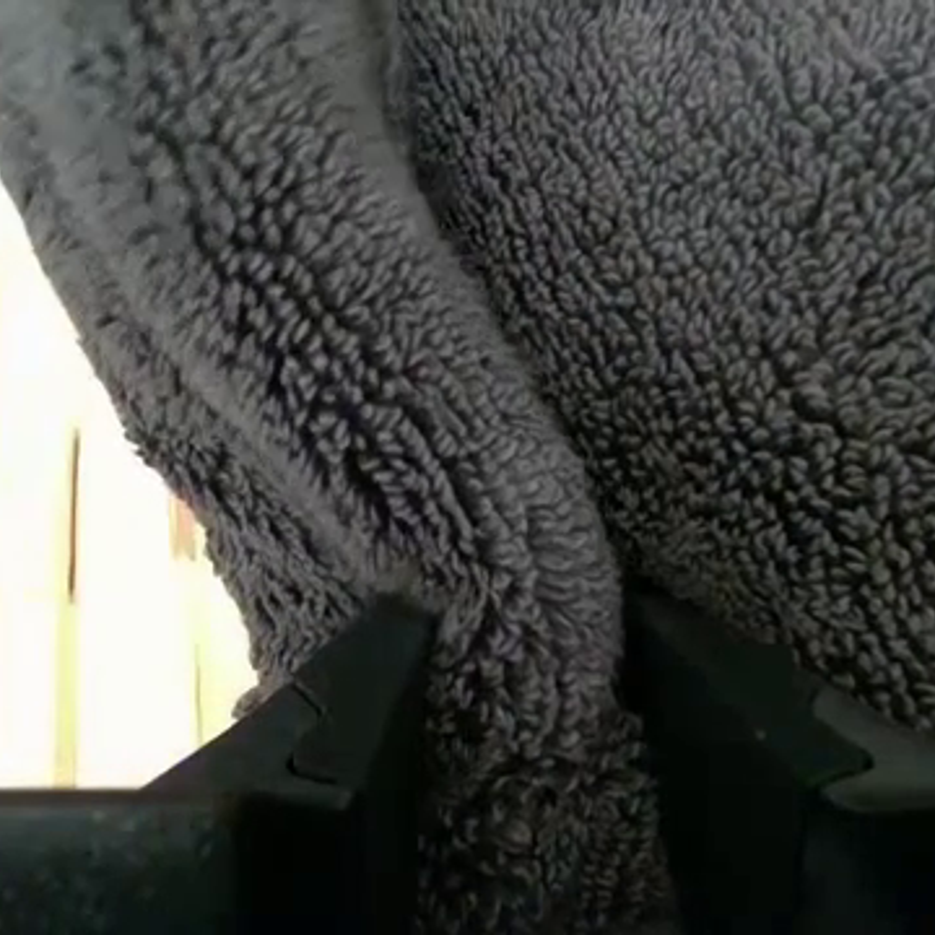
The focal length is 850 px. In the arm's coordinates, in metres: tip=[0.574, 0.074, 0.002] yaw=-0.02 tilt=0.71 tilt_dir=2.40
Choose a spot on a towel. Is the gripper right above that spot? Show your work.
Towel: pixel (525, 624)
Spot straight below the gripper: (541, 614)
Offset right in the image: about 0.007 m
Offset up in the image: about 0.000 m
Image right, in the arm's axes = (cos(yaw), sin(yaw)) = (cos(-0.02), sin(-0.02)) = (1.000, -0.020)
Image up, in the arm's axes = (-sin(yaw), cos(yaw)) = (0.020, 1.000)
Move = offset right * image right + offset up * image up = 0.007 * (1.000, -0.020) + 0.000 * (0.020, 1.000) = (0.007, 0.000) m
New position = tip + move = (0.574, 0.074) + (0.007, 0.000) = (0.581, 0.074) m
Distance to move = sqrt(0.007^2 + 0.000^2) = 0.007 m
Lined up (within 0.02 m)? 0.007 < 0.02, so yes
